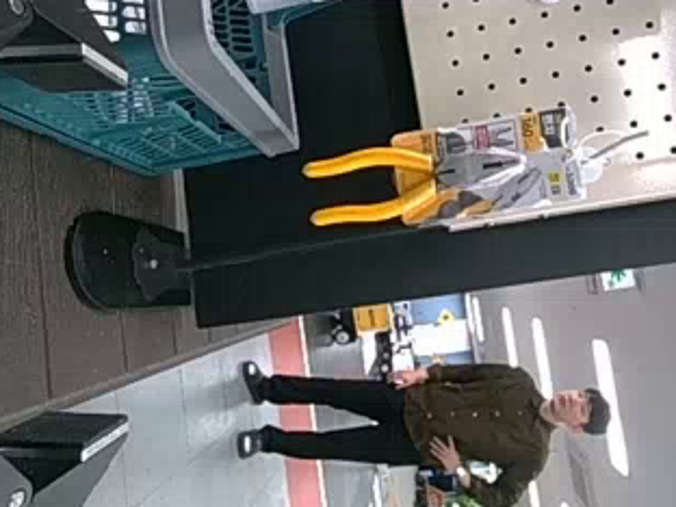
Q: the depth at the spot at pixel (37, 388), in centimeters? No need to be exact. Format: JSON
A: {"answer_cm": 29}
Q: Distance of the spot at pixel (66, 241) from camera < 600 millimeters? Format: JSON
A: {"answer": true}
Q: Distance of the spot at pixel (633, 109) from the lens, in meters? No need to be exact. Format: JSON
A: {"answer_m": 0.41}
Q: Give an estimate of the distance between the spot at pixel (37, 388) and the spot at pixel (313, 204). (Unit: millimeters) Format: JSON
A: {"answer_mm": 288}
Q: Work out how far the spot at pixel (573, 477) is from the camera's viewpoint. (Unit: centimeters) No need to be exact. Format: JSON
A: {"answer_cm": 292}
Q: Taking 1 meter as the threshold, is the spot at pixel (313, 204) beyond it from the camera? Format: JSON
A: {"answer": false}
